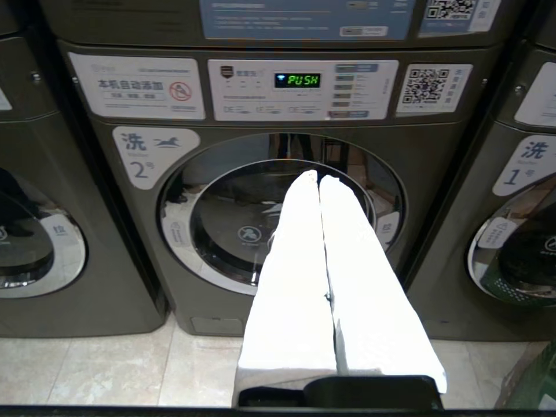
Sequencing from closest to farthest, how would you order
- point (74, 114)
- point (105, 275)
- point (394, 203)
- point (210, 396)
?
point (74, 114) < point (394, 203) < point (105, 275) < point (210, 396)

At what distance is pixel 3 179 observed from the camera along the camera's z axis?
0.733 metres

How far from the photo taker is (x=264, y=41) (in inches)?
20.60

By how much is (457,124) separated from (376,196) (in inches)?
8.06

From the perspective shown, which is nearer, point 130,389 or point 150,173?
point 150,173

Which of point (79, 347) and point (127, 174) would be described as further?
point (79, 347)

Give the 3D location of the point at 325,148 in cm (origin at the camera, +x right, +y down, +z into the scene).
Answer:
(8.5, -10.8, 68.2)

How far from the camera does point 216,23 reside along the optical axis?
0.503 metres

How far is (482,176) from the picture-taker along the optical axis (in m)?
0.731

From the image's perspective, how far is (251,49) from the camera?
532 millimetres

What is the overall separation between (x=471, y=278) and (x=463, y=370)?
0.420m

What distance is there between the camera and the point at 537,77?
0.575m

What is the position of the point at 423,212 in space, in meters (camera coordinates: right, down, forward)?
(0.324, 0.010, 0.840)

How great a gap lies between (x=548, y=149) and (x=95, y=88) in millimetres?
762

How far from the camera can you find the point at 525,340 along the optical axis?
1.225 m

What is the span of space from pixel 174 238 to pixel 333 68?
0.510 metres

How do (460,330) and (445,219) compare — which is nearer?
(445,219)

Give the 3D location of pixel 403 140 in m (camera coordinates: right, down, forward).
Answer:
(0.223, -0.121, 0.669)

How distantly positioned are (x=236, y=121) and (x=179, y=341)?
0.893 m

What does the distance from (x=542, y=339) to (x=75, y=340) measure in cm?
153.1

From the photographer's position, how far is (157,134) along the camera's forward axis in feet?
2.110

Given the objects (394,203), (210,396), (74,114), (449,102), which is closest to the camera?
(449,102)

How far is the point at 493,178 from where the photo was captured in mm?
722
